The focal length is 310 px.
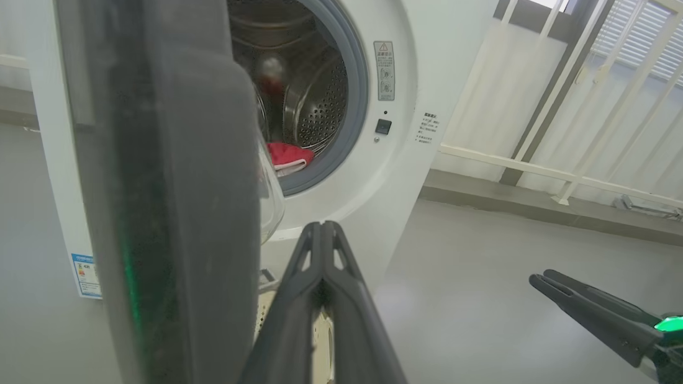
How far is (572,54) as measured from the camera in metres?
1.385

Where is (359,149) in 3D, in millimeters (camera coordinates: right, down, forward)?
(29, -69, 503)

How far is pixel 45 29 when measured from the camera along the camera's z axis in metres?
0.326

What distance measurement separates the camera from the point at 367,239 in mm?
573

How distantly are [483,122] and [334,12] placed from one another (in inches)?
51.95

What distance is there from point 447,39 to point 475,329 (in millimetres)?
715

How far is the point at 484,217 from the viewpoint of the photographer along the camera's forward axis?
1.385 meters

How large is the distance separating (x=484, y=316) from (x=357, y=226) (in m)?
0.544

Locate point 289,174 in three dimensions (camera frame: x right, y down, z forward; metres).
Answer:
(-0.096, -0.031, 0.543)

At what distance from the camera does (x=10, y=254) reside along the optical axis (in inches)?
24.18

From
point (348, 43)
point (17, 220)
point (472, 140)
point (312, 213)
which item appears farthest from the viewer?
point (472, 140)

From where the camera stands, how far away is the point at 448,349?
0.730 m

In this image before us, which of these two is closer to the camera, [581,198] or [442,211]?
[442,211]

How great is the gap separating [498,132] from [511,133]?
74mm

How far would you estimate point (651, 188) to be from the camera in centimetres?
173.3

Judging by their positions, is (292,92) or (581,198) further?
(581,198)

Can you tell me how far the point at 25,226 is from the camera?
2.246 feet

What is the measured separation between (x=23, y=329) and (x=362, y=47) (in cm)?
77.5

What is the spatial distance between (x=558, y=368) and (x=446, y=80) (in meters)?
0.774

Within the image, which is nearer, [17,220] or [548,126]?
[17,220]

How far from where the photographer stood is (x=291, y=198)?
0.531 metres

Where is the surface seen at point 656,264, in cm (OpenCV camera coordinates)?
(143.4, 33.1, 141.5)

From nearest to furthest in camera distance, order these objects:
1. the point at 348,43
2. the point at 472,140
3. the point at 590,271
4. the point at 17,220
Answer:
the point at 348,43, the point at 17,220, the point at 590,271, the point at 472,140
